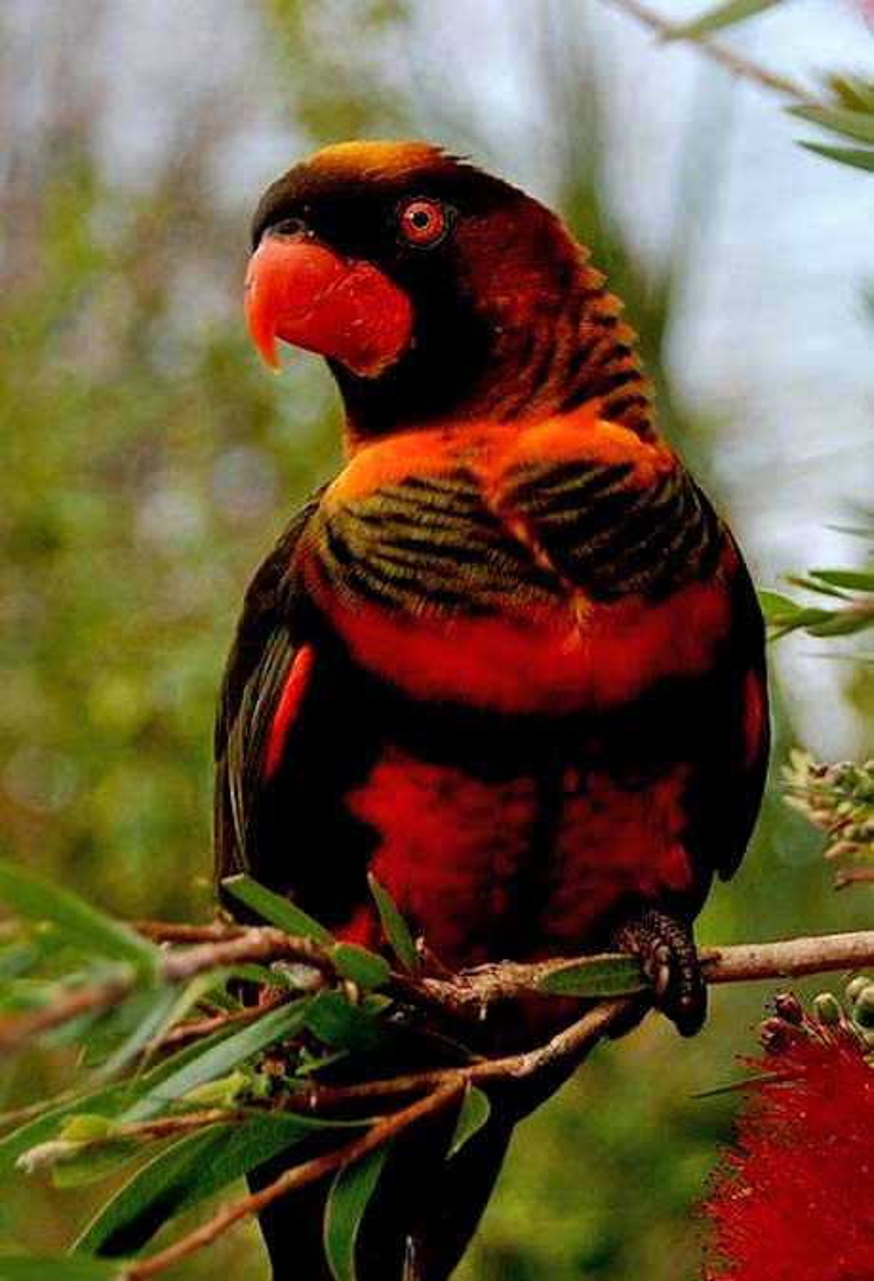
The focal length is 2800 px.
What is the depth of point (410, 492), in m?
0.563
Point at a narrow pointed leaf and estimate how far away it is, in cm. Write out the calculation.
Location: (191, 1177)
Endpoints: (73, 1247), (353, 1123)
Size in the image = √((353 - 73)² + (1247 - 1123)²) = 306 px
Physical size ≈ 4.6 cm
Distance = focal length × physical size / size in the image = 2800 × 4.6 / 306 = 42.1 cm
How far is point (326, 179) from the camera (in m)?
0.588
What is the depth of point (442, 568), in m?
0.546
